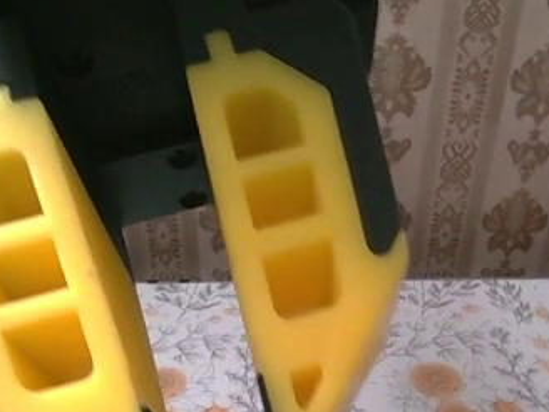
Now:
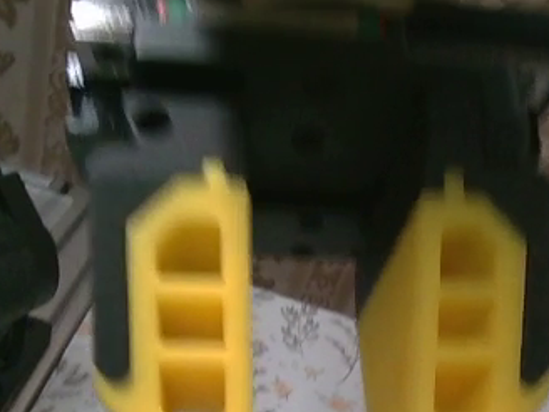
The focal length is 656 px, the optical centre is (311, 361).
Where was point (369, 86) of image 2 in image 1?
moved
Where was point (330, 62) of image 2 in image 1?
moved
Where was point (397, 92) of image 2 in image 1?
moved
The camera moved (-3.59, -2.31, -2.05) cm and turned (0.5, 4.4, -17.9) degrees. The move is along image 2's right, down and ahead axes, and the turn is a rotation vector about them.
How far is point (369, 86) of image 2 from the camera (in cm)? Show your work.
Same point in image 1: it moved, so can't triangulate
Depth by eye ≈ 11.8 cm
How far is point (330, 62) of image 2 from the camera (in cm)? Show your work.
Same point in image 1: it moved, so can't triangulate
Depth by eye ≈ 11.4 cm
